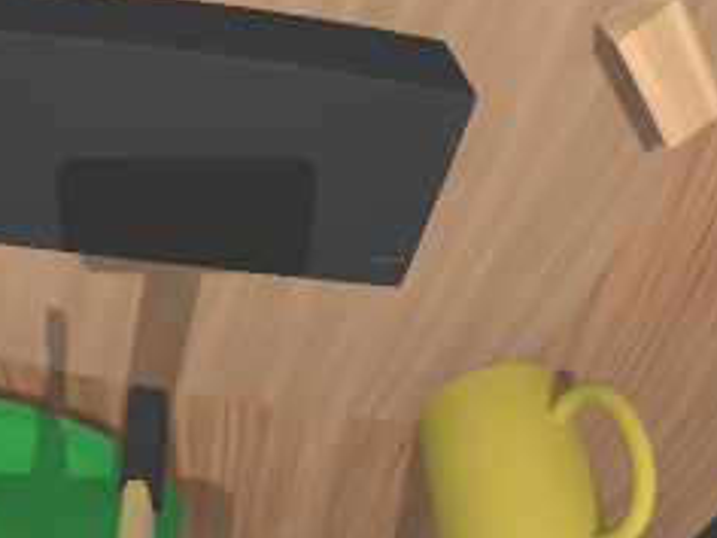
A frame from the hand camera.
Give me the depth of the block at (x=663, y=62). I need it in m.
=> The depth is 0.207 m.
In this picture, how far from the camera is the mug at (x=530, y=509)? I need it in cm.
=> I'd estimate 27.0 cm.
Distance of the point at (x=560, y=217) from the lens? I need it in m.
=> 0.265 m, roughly.
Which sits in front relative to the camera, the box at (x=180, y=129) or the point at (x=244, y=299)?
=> The box at (x=180, y=129), I think.
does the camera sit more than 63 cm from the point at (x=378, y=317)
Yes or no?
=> no
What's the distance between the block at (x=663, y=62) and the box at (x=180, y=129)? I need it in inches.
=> I get 5.8 in.
